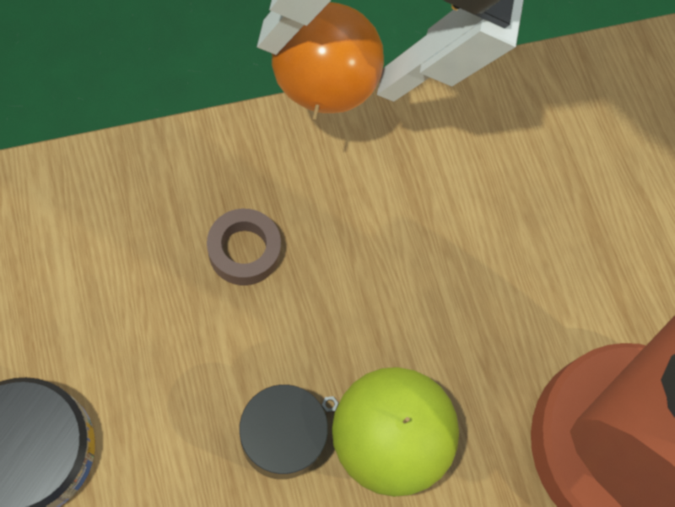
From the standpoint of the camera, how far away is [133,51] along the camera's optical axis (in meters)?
1.34

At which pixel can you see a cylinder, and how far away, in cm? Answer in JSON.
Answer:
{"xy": [283, 431], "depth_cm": 52.3}

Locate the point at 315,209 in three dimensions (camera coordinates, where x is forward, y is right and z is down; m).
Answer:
(0.620, -0.016, -0.033)

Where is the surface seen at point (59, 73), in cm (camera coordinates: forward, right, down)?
(131.9, -44.2, -28.7)

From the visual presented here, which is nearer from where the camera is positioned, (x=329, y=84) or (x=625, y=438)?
(x=625, y=438)

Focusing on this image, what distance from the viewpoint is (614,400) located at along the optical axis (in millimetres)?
448

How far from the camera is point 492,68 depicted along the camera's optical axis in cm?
67.6

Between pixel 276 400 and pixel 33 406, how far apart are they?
15.2 centimetres

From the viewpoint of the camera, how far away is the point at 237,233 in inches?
23.93

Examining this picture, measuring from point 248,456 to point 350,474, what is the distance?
0.212ft

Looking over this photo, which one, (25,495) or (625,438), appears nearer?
(625,438)

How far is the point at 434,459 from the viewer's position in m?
0.50

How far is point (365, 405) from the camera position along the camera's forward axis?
504 millimetres

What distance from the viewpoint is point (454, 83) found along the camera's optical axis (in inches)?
19.51

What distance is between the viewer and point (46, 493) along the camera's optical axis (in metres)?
0.50

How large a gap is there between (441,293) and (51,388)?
0.901ft

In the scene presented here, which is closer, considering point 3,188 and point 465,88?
point 3,188

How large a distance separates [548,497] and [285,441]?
186 millimetres
